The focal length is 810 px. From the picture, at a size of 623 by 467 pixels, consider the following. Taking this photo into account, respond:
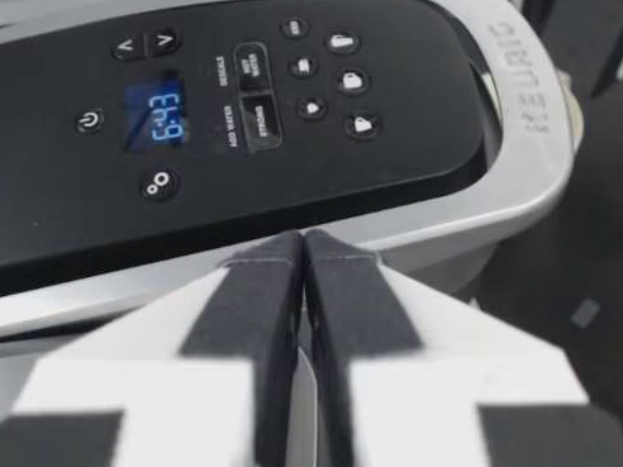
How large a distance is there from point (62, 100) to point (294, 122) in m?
0.07

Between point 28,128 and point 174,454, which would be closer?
point 174,454

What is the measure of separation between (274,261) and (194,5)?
16.5cm

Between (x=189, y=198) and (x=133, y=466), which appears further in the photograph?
(x=189, y=198)

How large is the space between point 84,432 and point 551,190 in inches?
7.33

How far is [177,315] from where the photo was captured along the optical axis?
83 mm

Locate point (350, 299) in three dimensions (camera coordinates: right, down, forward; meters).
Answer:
(0.004, 0.007, 0.088)

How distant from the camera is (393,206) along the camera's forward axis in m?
0.22

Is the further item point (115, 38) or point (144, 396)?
point (115, 38)

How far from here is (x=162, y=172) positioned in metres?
0.22

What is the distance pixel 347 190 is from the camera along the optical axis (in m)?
0.22

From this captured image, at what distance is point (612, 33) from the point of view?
0.57m

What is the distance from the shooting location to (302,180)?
21.8 centimetres

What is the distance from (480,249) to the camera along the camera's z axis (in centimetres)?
24.7

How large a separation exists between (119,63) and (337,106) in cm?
6.8

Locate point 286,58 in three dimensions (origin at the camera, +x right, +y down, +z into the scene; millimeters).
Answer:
(-7, -51, 236)

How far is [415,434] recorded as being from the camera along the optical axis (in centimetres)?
6.0

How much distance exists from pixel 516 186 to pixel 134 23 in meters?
0.12

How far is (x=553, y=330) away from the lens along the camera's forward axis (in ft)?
1.59

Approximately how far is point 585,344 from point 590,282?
0.130 feet

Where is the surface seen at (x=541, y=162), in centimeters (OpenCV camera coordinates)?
(6.5, -2.0, 22.7)
